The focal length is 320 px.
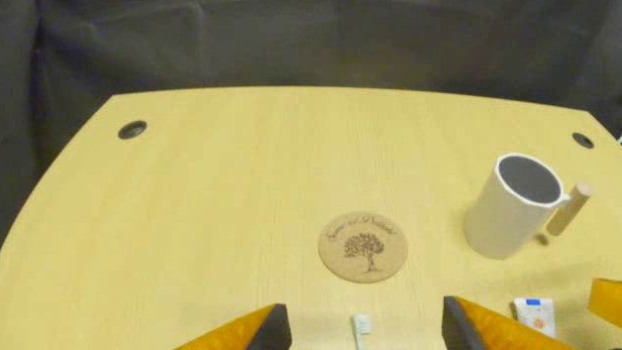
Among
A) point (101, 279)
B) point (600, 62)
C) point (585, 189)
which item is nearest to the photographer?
point (585, 189)

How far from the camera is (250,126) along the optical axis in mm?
499

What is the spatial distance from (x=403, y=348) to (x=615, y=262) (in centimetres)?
30.8

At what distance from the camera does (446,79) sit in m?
0.716

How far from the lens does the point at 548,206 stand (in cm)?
21.6

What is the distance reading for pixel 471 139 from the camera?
1.512 ft

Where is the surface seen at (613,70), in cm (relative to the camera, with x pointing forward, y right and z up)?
(57.0, 88.4, 36.5)

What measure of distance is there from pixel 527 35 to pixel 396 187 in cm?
64.3

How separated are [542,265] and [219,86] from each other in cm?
82.2

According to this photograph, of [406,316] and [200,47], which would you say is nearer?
[406,316]

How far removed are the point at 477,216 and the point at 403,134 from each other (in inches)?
8.79

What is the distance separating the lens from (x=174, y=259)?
30.2 centimetres

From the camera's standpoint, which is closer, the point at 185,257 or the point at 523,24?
the point at 185,257

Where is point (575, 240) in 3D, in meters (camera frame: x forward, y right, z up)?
(0.285, 0.325, -0.096)

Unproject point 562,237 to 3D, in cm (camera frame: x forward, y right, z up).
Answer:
(29.2, 30.2, -9.0)

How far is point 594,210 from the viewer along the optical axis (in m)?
0.318

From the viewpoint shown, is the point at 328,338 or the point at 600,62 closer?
the point at 328,338

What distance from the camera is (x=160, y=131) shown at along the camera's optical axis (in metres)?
0.501

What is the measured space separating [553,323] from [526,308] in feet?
0.123

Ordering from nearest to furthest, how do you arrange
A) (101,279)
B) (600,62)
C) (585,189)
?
(585,189) → (101,279) → (600,62)

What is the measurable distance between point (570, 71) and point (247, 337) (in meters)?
0.983

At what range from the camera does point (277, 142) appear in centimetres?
45.9

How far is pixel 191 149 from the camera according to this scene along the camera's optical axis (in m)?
0.454
